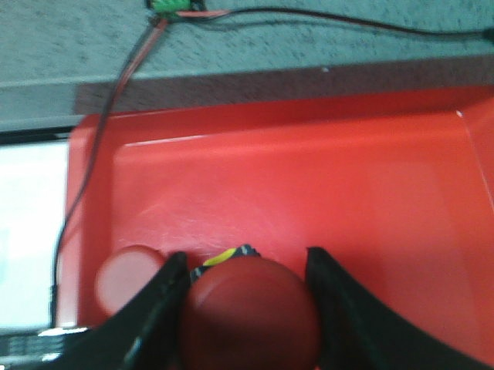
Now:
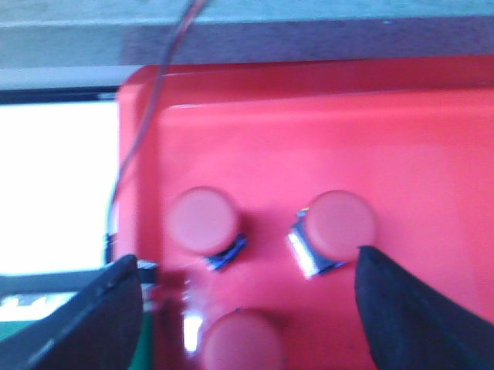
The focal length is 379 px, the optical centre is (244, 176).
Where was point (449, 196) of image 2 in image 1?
[400, 224]
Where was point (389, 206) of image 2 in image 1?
[342, 238]
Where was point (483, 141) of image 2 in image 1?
[434, 167]
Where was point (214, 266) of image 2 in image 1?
hidden
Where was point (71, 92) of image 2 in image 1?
[25, 133]
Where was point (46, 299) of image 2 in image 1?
out of view
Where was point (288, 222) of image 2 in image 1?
hidden
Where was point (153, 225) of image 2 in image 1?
hidden
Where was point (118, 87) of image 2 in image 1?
[71, 129]
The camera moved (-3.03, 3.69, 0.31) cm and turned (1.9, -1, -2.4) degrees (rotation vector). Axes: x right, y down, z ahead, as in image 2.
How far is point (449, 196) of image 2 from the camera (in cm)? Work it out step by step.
Match in image 1: (400, 224)
Lens distortion: small
With the camera's turn undone = (400, 224) rotated by (-1.9, 1, 2.4) degrees = (406, 244)
Shift in y = 244 - 196 = 48 px
Pixels from centre = 244 - 176 = 68 px
Depth = (focal length · move down - pixels from centre · move ahead) / shift = (379 · 3.69 - 68 · 0.31) / 48 = (1398.51 - 21.08) / 48 = 1377.43 / 48 = 28.7 cm
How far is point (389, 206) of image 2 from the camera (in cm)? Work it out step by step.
Match in image 1: (342, 238)
Lens distortion: small
With the camera's turn undone = (342, 238) rotated by (-1.9, 1, 2.4) degrees = (347, 256)
Shift in y = 256 - 206 = 50 px
Pixels from centre = 256 - 176 = 80 px
Depth = (focal length · move down - pixels from centre · move ahead) / shift = (379 · 3.69 - 80 · 0.31) / 50 = (1398.51 - 24.8) / 50 = 1373.71 / 50 = 27.5 cm
